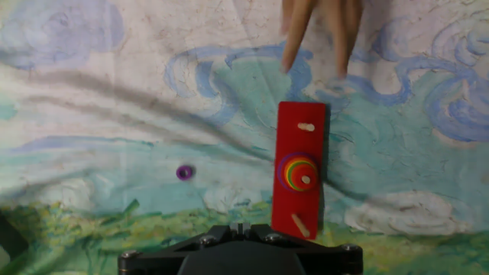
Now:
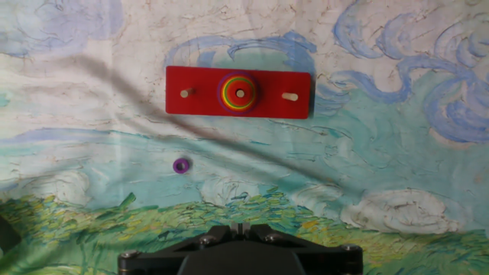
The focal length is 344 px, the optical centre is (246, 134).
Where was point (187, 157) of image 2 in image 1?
[190, 164]
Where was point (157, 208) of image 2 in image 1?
[160, 214]
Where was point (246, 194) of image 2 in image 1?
[248, 200]
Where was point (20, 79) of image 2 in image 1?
[27, 91]
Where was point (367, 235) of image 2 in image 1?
[372, 238]
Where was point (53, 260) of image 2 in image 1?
[60, 265]
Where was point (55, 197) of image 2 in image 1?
[61, 204]
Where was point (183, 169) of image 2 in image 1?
[186, 176]
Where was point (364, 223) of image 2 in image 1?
[369, 225]
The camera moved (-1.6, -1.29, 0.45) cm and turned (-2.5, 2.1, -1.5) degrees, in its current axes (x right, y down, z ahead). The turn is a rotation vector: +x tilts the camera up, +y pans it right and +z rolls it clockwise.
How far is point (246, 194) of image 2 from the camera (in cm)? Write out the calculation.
Same point in image 1: (248, 200)
Lens distortion: small
Corrected for the turn = (248, 200) rotated by (2.5, -2.1, 1.5) degrees = (234, 184)
Disparity in x = 234 - 246 = -12 px
Pixels from centre = 234 - 246 = -12 px
Depth = (focal length * move right - pixels from centre * move ahead) / disparity = (344 * (-1.6) - (-12) * 0.45) / (-12) = (-550.4 - (-5.4)) / (-12) = -545 / (-12) = 45.4 cm
